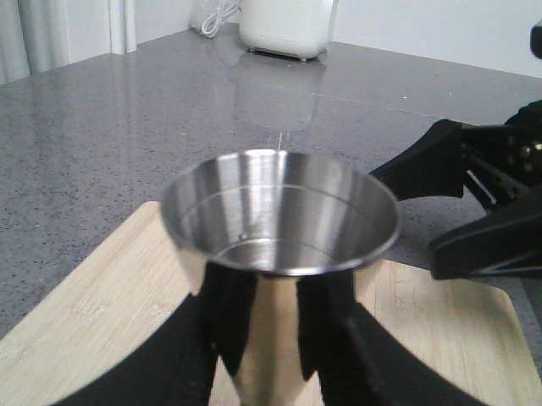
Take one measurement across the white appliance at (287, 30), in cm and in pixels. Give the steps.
Real size ≈ 20.7 cm
Edge pixels: (240, 30), (332, 30)
Size in the image = 332 - 240 = 92 px
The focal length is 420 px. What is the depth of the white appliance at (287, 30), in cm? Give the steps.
Distance from the camera = focal length * real size / size in the image = 420 * 20.7 / 92 = 94.5 cm
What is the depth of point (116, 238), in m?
0.287
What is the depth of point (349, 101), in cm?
72.1
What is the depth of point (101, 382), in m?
0.066
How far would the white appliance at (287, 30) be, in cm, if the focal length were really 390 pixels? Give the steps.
Distance from the camera = focal length * real size / size in the image = 390 * 20.7 / 92 = 87.8 cm
